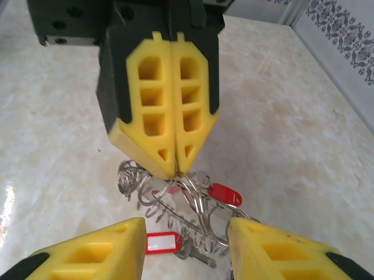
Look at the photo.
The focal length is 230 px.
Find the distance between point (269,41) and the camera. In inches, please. Looks like 23.7in.
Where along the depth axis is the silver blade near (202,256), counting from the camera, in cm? Looks like 25.7cm.
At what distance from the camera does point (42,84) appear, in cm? It's about 34.3cm away.
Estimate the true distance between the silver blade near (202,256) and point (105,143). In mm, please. The distance is about 188mm.
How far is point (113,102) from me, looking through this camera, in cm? Roughly 9.6cm from the viewpoint.
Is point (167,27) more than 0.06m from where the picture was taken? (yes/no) Yes
